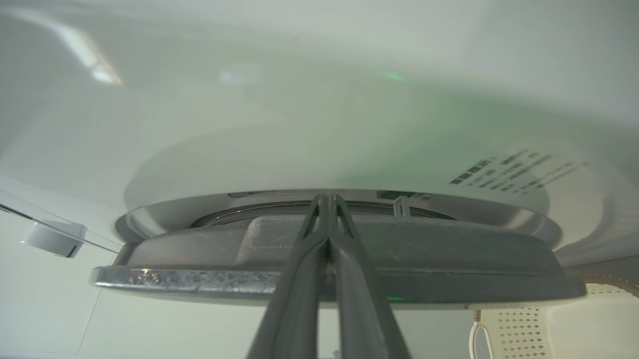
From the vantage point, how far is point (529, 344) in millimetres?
388

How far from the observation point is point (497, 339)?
39.3cm

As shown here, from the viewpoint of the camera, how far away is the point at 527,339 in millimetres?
388
